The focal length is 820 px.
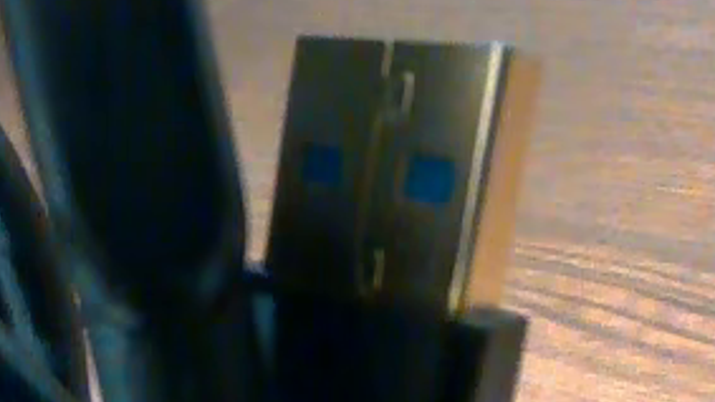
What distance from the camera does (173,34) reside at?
0.202 ft

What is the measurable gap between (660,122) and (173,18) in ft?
1.133

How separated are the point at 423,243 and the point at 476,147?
0.012 m

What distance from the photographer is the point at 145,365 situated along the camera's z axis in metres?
0.066

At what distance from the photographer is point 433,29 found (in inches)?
17.90

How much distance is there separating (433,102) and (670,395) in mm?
272

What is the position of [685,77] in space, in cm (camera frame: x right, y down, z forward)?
(14.4, -5.3, 37.9)

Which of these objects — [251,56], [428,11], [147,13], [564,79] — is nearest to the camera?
[147,13]

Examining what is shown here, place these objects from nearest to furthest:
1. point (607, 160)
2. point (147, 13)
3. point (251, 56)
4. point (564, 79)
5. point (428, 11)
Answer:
1. point (147, 13)
2. point (607, 160)
3. point (564, 79)
4. point (428, 11)
5. point (251, 56)

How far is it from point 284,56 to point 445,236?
0.423 meters

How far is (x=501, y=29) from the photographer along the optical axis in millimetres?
434

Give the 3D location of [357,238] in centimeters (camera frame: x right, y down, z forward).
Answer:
(0.0, 0.4, 9.1)

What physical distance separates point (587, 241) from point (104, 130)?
328mm

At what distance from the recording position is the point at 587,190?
14.81 inches

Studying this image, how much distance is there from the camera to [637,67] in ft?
1.283

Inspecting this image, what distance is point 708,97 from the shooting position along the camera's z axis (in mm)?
370

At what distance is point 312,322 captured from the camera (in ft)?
0.301

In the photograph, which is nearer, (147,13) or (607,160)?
(147,13)

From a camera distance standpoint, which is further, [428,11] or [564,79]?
[428,11]

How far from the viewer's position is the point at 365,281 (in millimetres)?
90

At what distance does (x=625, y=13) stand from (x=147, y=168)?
38.1 cm

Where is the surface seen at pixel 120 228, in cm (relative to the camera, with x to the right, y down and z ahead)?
(-1.9, 0.2, 6.3)

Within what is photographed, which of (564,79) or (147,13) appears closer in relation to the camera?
(147,13)
